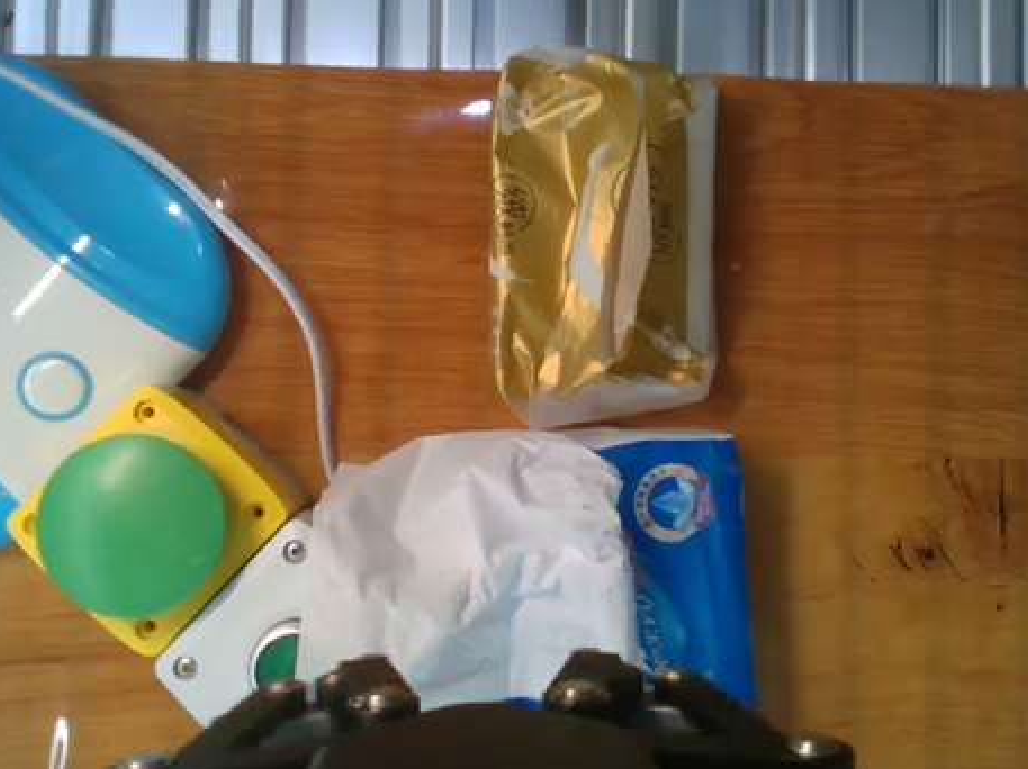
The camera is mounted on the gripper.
Query: Suppose the button at (55, 383) gets towed away from the gold packet at (606, 124). Which side of the button at (55, 383) is at the back, right or left?
Result: right
Query: For someone standing across from the camera and looking straight back at it, is the button at (55, 383) to the left or right of the gold packet at (606, 124)?
Result: right
Query: Cropping slivers off the image's lower edge, which object is lost sooner, the gold packet at (606, 124) or the button at (55, 383)?
Result: the button
